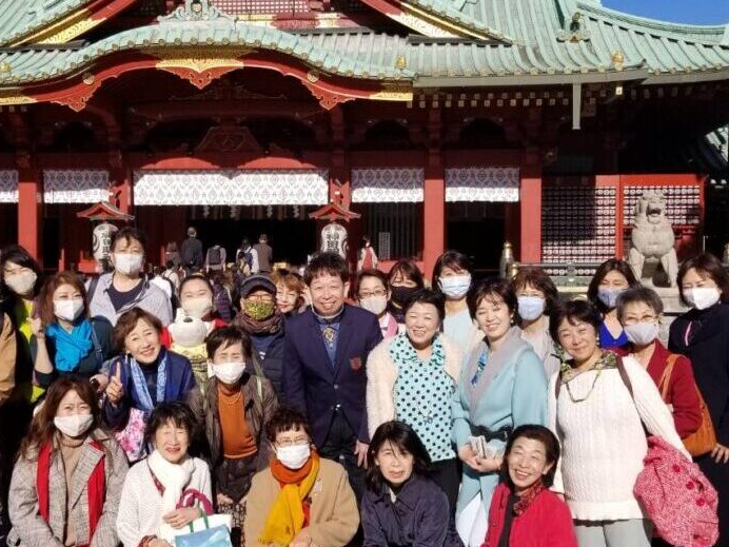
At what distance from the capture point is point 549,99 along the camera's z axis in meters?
13.1

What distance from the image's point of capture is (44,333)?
202 inches

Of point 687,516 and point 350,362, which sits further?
point 350,362

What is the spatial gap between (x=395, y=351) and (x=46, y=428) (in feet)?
6.19

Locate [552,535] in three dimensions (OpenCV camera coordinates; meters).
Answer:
(0.82, 1.14, 3.76)

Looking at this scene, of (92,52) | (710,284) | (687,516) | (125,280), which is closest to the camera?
(687,516)

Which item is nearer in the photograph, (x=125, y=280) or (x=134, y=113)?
(x=125, y=280)

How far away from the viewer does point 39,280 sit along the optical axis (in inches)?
214

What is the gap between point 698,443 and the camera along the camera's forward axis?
4411mm

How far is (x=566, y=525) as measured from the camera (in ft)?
12.4

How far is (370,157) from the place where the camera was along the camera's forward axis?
14703 millimetres

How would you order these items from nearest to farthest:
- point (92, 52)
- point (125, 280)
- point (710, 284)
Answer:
point (710, 284)
point (125, 280)
point (92, 52)

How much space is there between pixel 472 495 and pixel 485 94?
947cm

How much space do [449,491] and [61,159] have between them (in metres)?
12.2

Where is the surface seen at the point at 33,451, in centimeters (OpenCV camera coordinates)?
(-172, 92, 440)

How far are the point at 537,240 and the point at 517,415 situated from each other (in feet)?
33.0

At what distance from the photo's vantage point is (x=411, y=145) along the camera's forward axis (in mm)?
14825

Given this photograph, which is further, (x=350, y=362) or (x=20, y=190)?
(x=20, y=190)

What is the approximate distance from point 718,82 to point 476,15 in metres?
4.76

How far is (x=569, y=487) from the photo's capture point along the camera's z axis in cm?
409

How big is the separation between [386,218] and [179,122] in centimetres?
408

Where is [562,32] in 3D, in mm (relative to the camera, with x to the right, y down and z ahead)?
(3230, -3952, 14296)

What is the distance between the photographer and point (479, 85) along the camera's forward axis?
41.9ft
